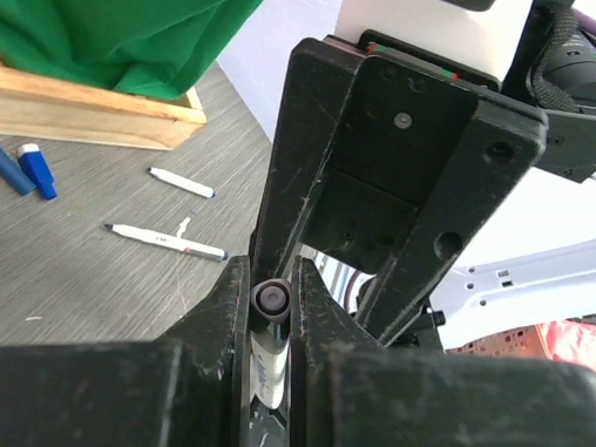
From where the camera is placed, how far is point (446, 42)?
0.15 meters

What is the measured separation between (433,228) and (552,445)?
0.399ft

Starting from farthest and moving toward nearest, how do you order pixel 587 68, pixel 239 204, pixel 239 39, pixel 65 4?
pixel 239 39
pixel 239 204
pixel 65 4
pixel 587 68

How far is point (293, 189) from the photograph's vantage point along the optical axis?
15.5 cm

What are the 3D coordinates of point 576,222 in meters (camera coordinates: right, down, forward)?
(0.388, -0.002, 0.657)

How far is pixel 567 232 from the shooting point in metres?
0.67

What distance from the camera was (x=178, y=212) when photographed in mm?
431

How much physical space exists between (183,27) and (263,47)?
0.33 metres

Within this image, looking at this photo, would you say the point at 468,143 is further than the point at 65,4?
No

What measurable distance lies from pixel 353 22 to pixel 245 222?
0.38 meters

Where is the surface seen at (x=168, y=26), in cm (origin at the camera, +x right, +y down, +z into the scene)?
(-9.3, -14.1, 32.1)

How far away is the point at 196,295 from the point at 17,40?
246 mm

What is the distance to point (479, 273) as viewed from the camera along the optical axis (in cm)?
42.4

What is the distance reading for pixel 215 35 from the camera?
1.147ft

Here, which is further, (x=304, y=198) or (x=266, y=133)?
(x=266, y=133)

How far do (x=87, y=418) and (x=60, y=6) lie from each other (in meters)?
0.38

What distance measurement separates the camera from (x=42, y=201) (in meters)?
0.31

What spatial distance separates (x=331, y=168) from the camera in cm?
16.9

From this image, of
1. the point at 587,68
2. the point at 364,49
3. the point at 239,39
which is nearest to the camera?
the point at 364,49

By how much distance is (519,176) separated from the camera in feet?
0.45

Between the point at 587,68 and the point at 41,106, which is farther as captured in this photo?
the point at 41,106

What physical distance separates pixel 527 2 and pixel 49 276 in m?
0.30

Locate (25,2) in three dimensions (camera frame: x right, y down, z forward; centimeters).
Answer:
(-19.8, -16.0, 31.8)
